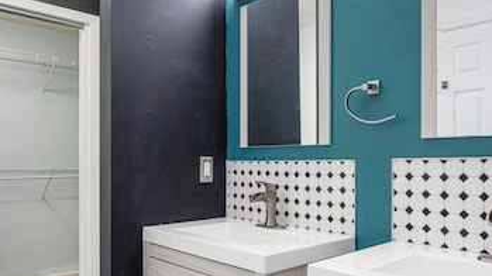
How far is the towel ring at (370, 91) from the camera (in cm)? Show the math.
Endpoints: (357, 85), (376, 125)
Actual size ≈ 17.0 cm
Apparent size = √((376 - 357)² + (125 - 85)²) = 44 px
Focal length ≈ 410 px
Depth = focal length · actual size / apparent size = 410 · 17.0 / 44 = 158.4 cm
